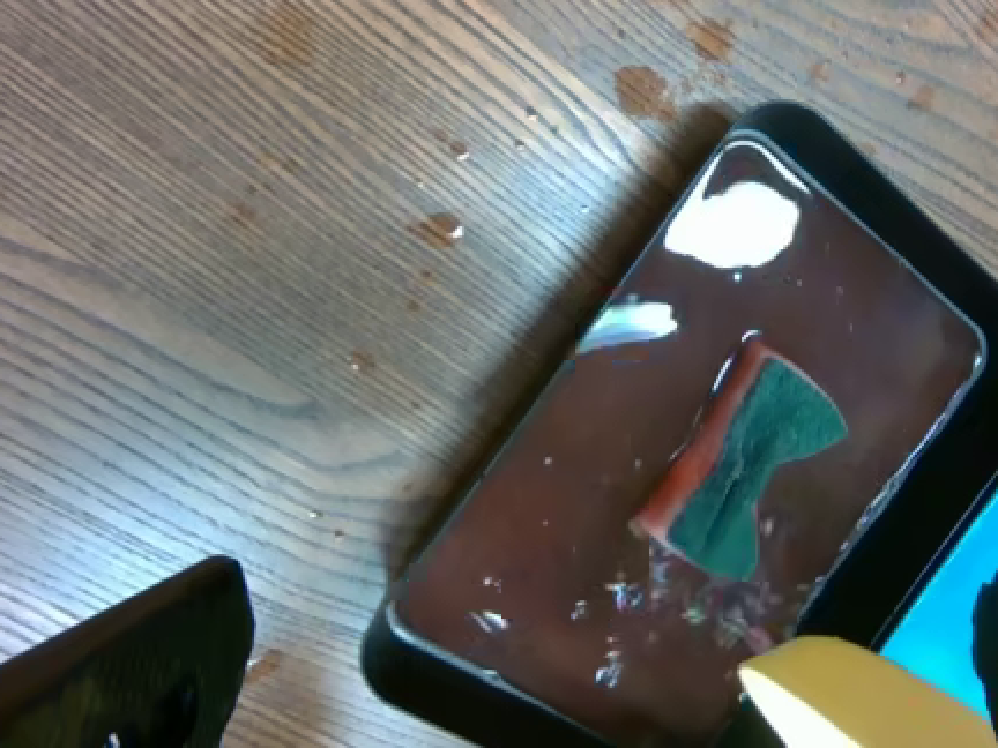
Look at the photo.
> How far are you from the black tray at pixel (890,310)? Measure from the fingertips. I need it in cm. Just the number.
27.8
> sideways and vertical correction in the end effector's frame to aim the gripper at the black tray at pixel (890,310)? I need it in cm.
right: 12.5 / down: 6.8
